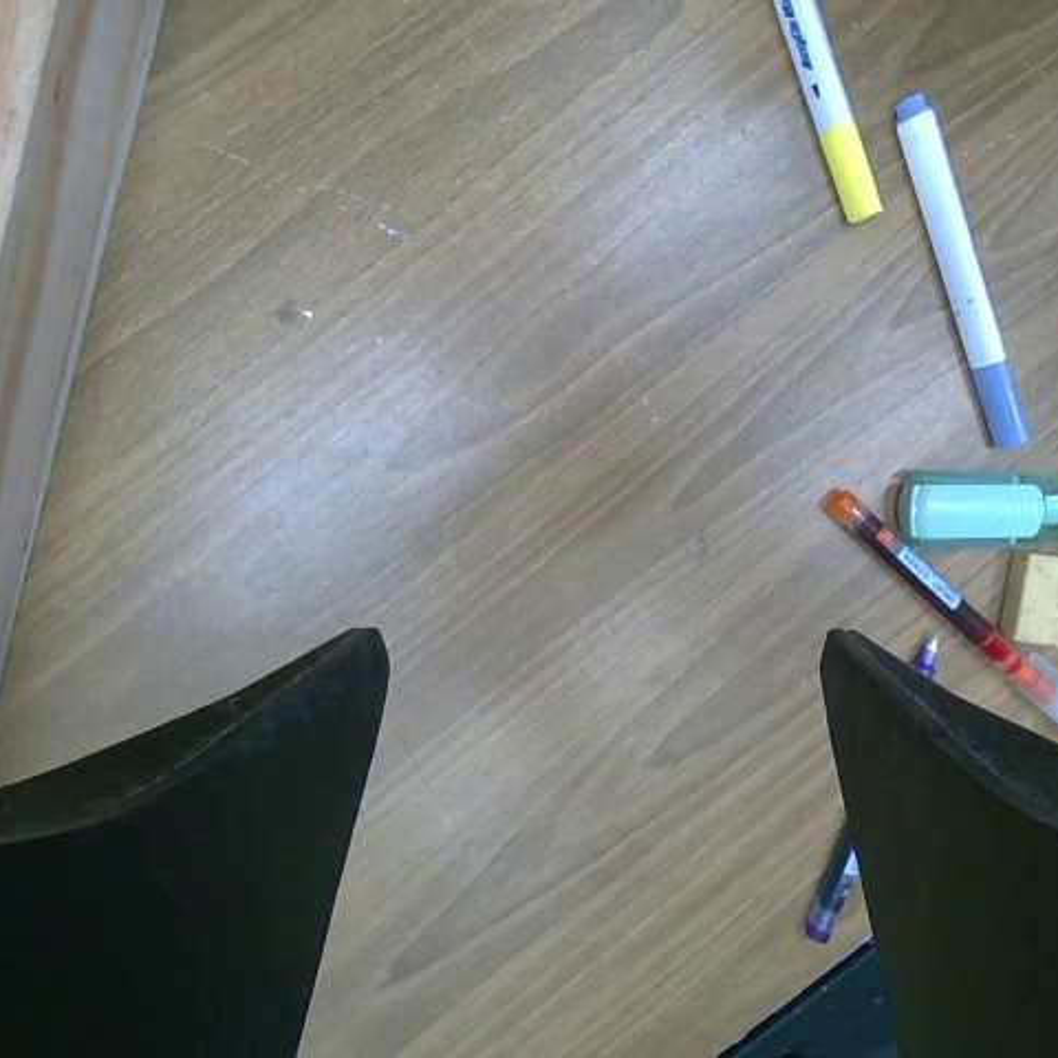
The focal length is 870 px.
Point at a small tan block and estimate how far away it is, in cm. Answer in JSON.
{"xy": [1041, 598], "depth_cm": 30.6}
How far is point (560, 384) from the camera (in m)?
0.286
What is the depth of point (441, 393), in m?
0.281
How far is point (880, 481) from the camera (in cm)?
30.5
